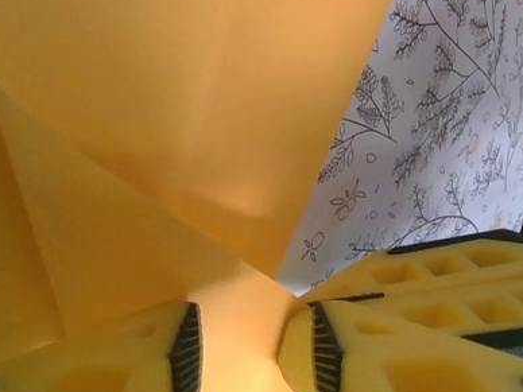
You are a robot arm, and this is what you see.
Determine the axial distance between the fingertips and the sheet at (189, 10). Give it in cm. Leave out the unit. 2.5
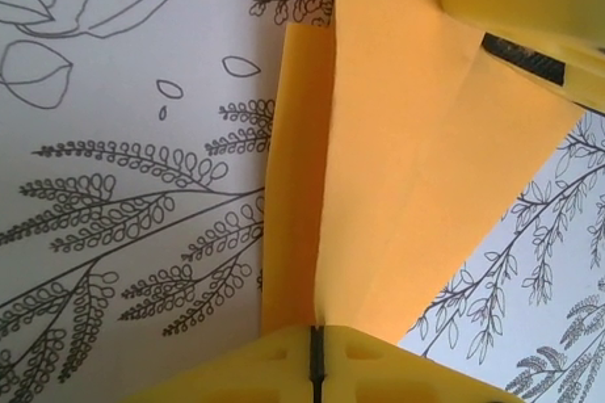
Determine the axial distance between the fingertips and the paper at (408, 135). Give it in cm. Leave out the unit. 2.6
